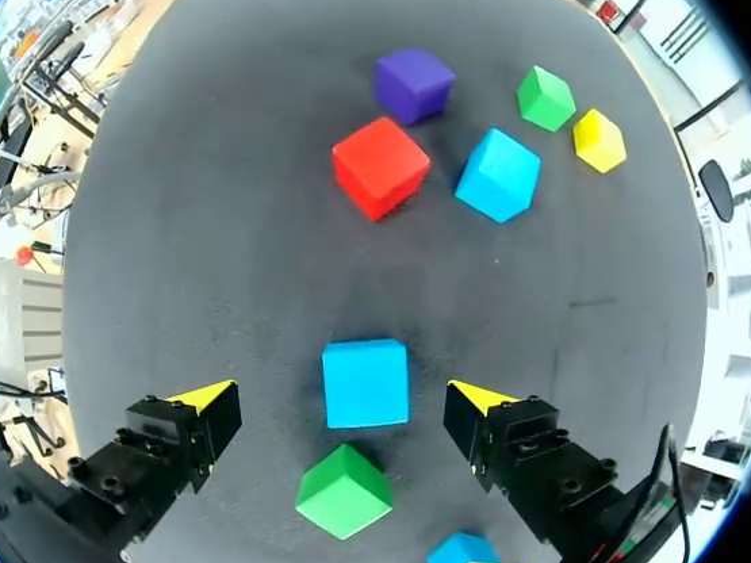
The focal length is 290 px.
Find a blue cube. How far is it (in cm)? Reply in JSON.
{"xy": [367, 383], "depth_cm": 9.7}
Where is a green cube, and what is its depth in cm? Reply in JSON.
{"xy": [341, 490], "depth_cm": 9.3}
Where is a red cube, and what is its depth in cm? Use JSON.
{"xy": [380, 169], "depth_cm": 10.6}
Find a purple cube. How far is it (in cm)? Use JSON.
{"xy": [414, 84], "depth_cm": 11.0}
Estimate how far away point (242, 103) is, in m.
0.141
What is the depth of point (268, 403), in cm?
12.6
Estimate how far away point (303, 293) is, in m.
0.131
